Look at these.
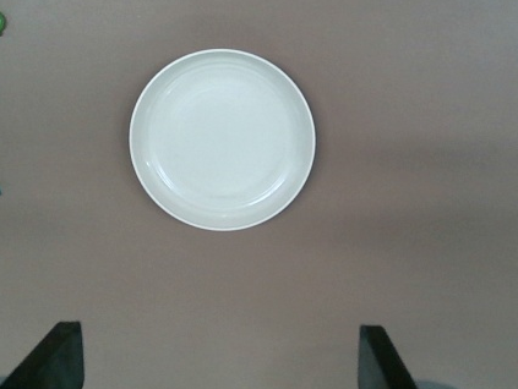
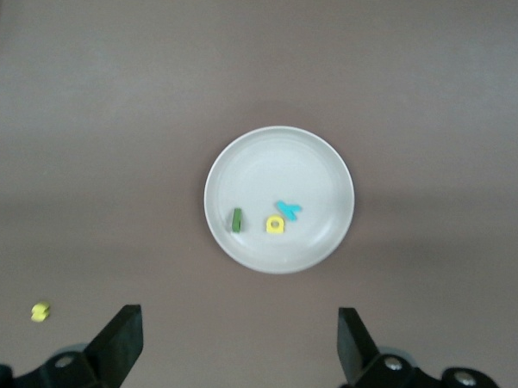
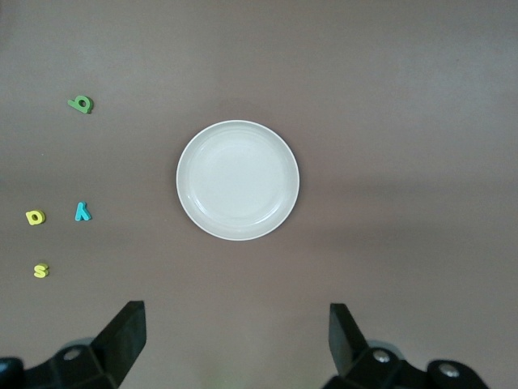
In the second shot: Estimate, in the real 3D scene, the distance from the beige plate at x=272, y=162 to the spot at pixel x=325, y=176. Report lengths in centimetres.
7.4 centimeters.
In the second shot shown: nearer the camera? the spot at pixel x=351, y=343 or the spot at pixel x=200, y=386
The spot at pixel x=351, y=343.
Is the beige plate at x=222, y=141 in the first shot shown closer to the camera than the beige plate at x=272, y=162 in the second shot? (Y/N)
N.
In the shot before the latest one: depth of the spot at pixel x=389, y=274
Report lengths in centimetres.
48.1 centimeters.
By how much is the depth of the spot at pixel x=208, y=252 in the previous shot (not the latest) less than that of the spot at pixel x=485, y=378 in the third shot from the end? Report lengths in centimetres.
14.9 centimeters.
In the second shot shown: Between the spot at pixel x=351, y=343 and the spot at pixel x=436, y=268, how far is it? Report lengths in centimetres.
42.4 centimeters.
